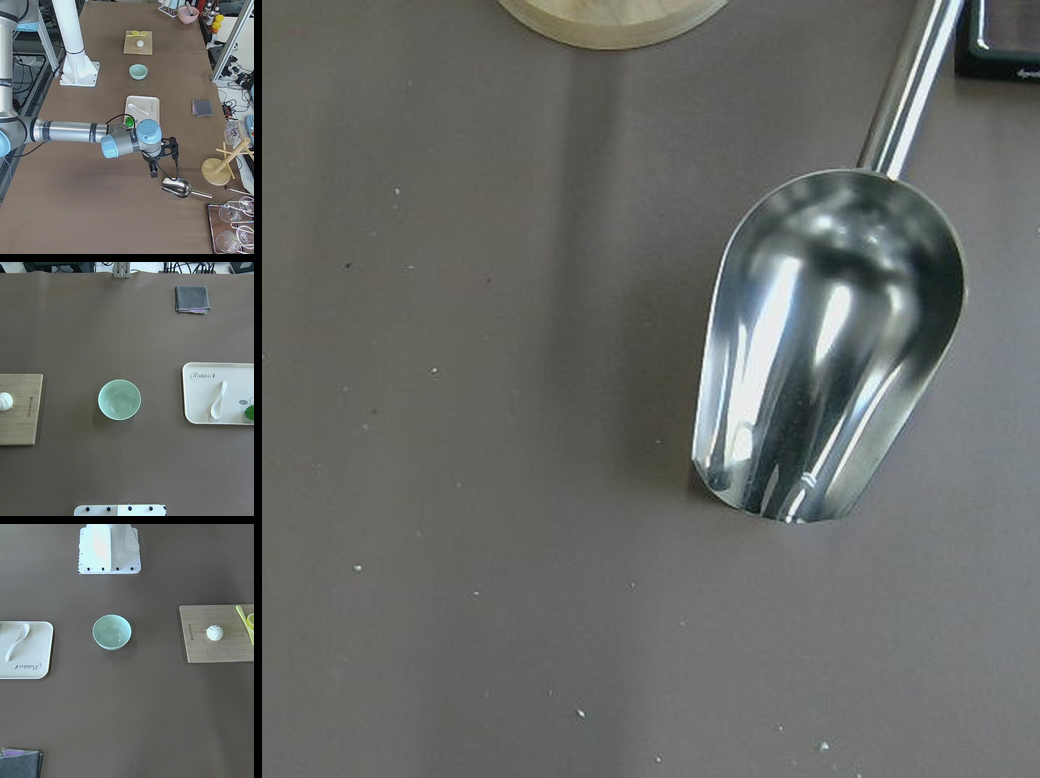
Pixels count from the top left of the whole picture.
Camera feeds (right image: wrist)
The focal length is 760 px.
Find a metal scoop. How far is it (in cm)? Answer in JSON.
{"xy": [829, 346], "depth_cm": 31.7}
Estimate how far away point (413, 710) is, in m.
0.33
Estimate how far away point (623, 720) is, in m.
0.32
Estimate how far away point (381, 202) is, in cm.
37.1
